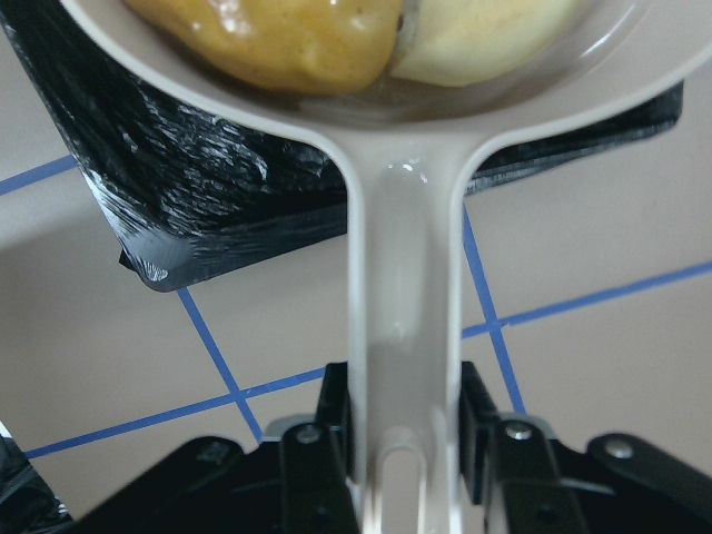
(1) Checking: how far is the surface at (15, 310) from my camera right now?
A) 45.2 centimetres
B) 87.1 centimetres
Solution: A) 45.2 centimetres
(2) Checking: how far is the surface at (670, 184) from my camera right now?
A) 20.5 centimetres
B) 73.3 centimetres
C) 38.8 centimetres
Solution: C) 38.8 centimetres
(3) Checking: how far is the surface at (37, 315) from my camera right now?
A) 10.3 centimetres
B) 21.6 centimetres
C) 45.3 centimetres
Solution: C) 45.3 centimetres
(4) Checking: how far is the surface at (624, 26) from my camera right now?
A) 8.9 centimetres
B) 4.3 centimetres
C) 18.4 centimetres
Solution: C) 18.4 centimetres
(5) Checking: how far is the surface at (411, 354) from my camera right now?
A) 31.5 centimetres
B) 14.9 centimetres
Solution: B) 14.9 centimetres
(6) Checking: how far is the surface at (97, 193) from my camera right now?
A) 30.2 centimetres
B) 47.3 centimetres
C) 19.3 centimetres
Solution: A) 30.2 centimetres
